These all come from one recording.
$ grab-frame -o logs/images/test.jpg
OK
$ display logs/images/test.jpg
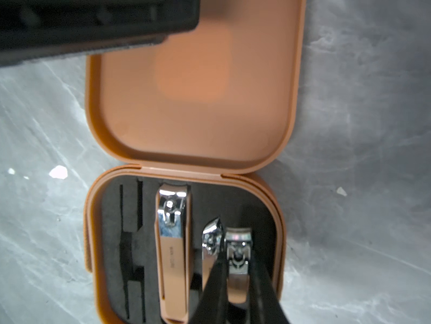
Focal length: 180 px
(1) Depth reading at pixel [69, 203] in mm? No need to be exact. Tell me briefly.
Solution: Pixel [69, 203] has a depth from the camera of 130 millimeters.
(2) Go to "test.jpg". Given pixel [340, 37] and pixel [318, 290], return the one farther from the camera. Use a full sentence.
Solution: Looking at pixel [340, 37] and pixel [318, 290], the one further back is pixel [318, 290].
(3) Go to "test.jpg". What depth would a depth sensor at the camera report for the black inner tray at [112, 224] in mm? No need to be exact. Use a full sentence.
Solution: The black inner tray at [112, 224] is at a depth of 113 millimeters.
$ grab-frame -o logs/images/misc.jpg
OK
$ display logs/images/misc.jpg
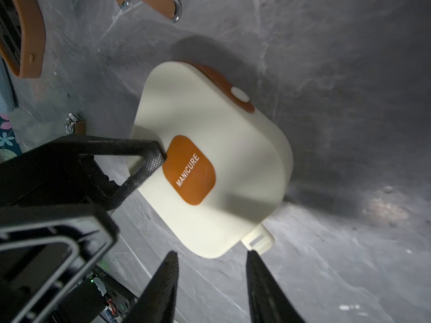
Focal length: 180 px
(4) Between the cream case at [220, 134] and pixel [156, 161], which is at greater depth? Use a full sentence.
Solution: For the cream case at [220, 134] versus pixel [156, 161], the deeper object is pixel [156, 161].
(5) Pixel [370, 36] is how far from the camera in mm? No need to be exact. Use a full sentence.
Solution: From where the picture was taken, pixel [370, 36] is about 81 millimeters away.
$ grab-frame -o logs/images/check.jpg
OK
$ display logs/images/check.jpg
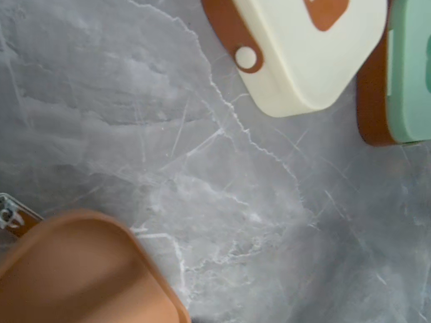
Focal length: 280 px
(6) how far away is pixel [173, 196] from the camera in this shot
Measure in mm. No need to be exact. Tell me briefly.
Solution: The range from the camera to pixel [173, 196] is 153 millimeters.
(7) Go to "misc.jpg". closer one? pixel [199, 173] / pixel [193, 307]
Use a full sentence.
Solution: Of pixel [199, 173] and pixel [193, 307], the lower depth value goes to pixel [199, 173].
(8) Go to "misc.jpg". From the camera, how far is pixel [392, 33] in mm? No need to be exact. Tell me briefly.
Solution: Measured from the camera, pixel [392, 33] is 77 millimeters away.
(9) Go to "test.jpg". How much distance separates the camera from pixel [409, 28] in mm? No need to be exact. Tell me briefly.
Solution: The camera sees pixel [409, 28] at a depth of 78 millimeters.
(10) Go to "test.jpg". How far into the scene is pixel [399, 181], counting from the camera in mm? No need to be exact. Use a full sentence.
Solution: The distance between the camera and pixel [399, 181] comes out to 91 millimeters.
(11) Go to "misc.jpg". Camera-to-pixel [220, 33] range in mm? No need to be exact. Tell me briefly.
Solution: The distance from the camera to pixel [220, 33] is 107 millimeters.
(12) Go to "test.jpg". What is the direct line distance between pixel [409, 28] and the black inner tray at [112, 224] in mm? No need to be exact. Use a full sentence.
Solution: In the real scene, pixel [409, 28] and the black inner tray at [112, 224] are separated by 183 millimeters, point to point.
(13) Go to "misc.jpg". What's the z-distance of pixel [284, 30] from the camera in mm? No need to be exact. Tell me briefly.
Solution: Measured from the camera, pixel [284, 30] is 93 millimeters away.
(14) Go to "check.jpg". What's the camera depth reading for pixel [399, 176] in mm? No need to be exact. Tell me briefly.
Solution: Pixel [399, 176] is at a depth of 315 millimeters.
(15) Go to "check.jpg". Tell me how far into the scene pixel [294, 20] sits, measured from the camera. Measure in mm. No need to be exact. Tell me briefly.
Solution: Pixel [294, 20] sits 172 millimeters from the camera.
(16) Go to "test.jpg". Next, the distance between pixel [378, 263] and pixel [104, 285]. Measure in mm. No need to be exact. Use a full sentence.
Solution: Taking depth into account, pixel [378, 263] and pixel [104, 285] are 168 millimeters apart.
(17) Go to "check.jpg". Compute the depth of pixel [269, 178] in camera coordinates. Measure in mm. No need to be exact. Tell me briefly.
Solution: The camera is separated from pixel [269, 178] by 203 millimeters.
